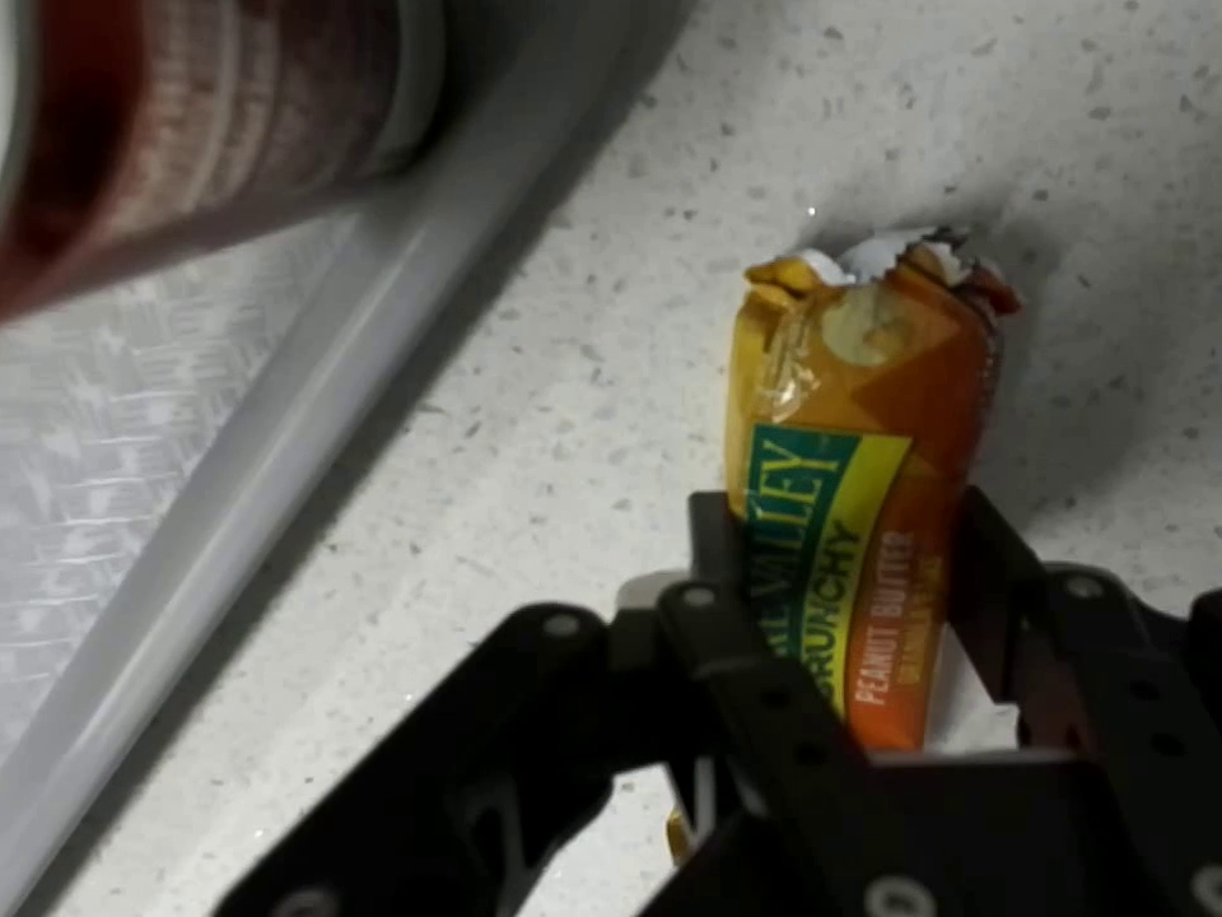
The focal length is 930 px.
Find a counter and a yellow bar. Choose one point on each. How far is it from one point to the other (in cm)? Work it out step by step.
Counter: at (1220, 319), depth ≈ 16.6 cm
Yellow bar: at (864, 369), depth ≈ 13.9 cm
Difference across the image ≈ 7.0 cm
Depth difference = 16.6 - 13.9 = 2.7 cm
Straight-line distance = √(difference across the image² + depth difference²) = √(7.0² + 2.7²) = 7.5 cm
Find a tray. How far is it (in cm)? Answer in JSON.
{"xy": [214, 547], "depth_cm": 16.9}
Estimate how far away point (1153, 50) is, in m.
0.151
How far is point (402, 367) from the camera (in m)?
0.173
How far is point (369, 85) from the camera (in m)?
0.112
